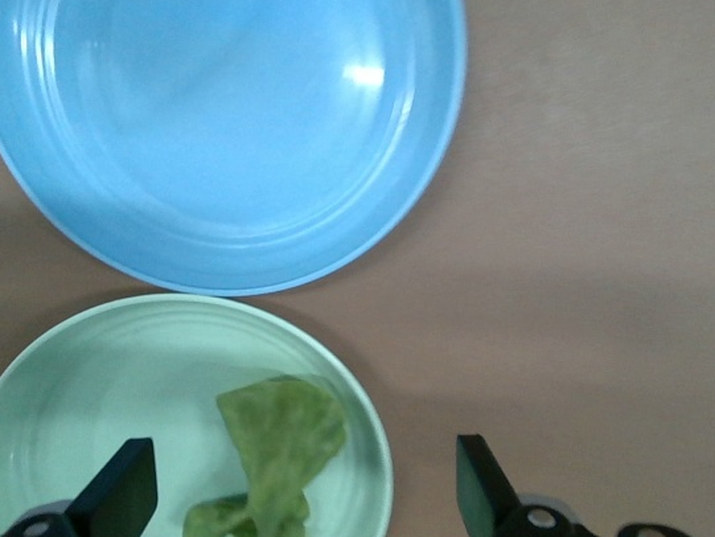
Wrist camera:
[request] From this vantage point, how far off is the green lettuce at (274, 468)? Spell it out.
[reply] Ten inches.
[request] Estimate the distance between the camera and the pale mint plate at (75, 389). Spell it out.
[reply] Nine inches.
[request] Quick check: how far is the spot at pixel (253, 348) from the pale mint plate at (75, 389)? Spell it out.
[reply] Three inches.
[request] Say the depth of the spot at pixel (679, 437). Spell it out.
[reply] Eleven inches.
